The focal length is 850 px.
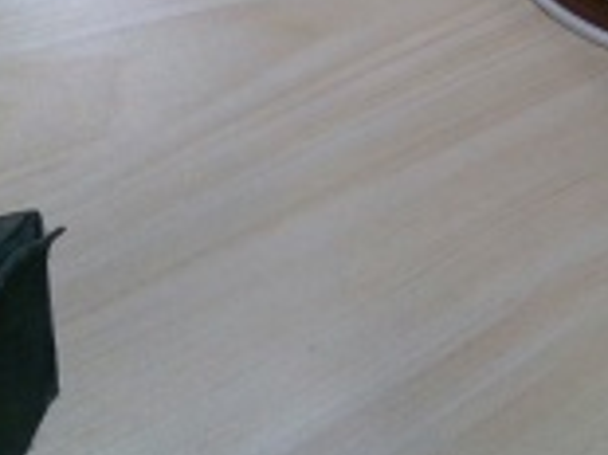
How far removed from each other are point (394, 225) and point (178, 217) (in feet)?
0.156

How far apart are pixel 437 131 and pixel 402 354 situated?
6.5cm

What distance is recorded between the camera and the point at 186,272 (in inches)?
6.86

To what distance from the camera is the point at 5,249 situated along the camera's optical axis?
8.5cm

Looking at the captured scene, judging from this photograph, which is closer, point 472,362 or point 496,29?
point 472,362

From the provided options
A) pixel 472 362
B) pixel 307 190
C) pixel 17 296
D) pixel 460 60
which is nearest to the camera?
pixel 17 296

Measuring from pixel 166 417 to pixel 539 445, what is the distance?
0.069 metres

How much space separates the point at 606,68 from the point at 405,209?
0.270 ft

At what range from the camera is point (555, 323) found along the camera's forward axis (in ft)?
0.584

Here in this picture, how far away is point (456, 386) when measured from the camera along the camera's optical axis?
166 millimetres

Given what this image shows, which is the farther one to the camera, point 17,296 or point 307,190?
point 307,190

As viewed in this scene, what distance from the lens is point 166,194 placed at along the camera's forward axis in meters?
0.186

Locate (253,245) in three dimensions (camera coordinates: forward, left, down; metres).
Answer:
(0.181, 0.011, 0.004)

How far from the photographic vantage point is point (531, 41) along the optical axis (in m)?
0.236

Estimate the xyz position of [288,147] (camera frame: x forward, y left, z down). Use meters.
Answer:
(0.200, 0.004, -0.019)

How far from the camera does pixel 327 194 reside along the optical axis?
0.630 ft

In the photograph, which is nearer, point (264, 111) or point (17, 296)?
point (17, 296)

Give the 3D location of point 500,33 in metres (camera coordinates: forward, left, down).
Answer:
(0.237, -0.055, -0.054)

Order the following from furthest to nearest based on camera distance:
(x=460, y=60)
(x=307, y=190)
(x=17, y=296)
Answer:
(x=460, y=60), (x=307, y=190), (x=17, y=296)

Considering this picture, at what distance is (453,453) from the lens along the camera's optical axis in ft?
0.516

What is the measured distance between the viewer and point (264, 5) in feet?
0.761

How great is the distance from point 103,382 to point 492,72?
0.132 meters

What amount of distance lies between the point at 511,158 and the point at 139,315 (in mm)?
98
